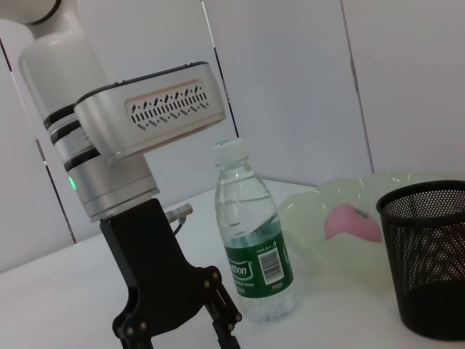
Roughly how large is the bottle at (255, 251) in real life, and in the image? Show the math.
True span ≈ 17.9 cm
Edge pixels: (228, 141), (273, 319)
Apparent span = √((273 − 228)² + (319 − 141)²) = 184 px
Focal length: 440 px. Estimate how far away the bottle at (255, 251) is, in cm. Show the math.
Depth = focal length × true span / apparent span = 440 × 17.9 / 184 = 42.8 cm
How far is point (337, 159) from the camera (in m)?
0.756
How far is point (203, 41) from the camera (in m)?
0.978
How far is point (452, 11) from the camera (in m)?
0.491
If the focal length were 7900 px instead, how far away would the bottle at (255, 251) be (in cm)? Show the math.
Depth = focal length × true span / apparent span = 7900 × 17.9 / 184 = 768.5 cm
